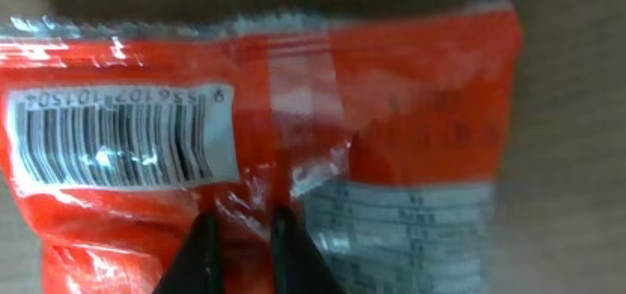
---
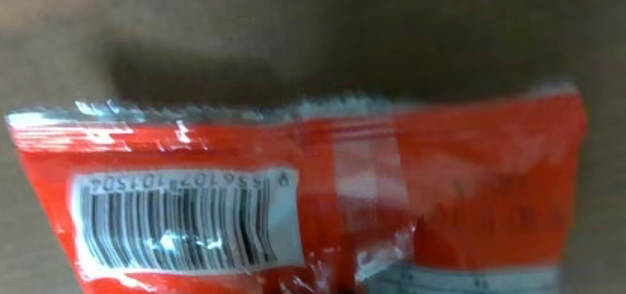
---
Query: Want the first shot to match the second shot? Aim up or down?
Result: up
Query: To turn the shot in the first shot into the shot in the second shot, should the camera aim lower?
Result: no
